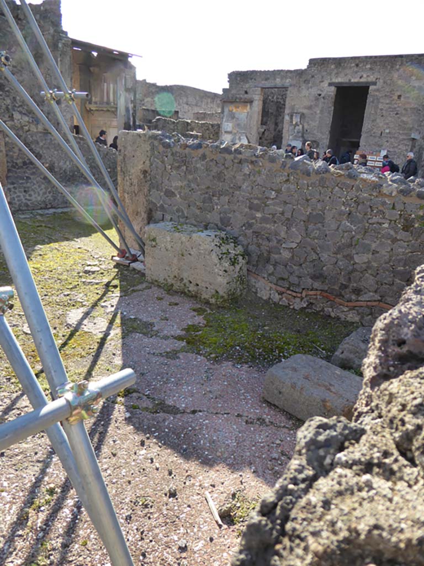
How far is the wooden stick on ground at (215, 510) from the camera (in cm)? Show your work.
Opposite edges: (205, 491), (221, 528)
Real size: about 24.5 cm
Size in pixels = sqrt((221 - 205)^2 + (528 - 491)^2) = 40 px
Focal length: about 420 px
Depth = focal length * real size / size in pixels = 420 * 24.5 / 40 = 257.2 cm
